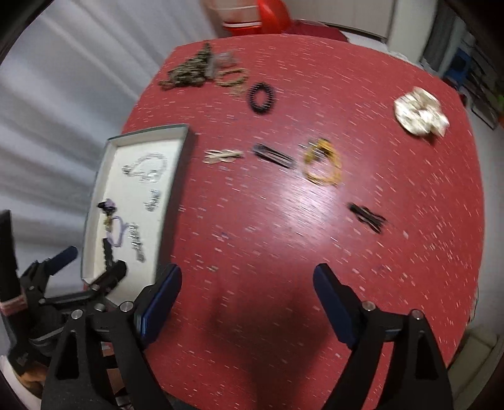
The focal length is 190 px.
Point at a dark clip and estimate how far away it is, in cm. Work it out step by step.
Pixel: (272, 155)
Endpoints: (252, 147), (294, 165)
Span in the image = sqrt((294 - 252)^2 + (165 - 147)^2) = 46 px
True span: about 5.9 cm
Depth = focal length * true span / span in the image = 190 * 5.9 / 46 = 24.4 cm
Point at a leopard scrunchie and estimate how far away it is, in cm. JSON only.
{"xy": [189, 71], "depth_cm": 27.9}
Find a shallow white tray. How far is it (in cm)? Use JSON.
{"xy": [181, 151], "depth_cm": 24.2}
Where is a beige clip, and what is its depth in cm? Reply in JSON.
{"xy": [222, 155], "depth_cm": 25.5}
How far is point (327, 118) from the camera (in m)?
0.231
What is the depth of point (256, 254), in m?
0.225
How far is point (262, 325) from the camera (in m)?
0.209
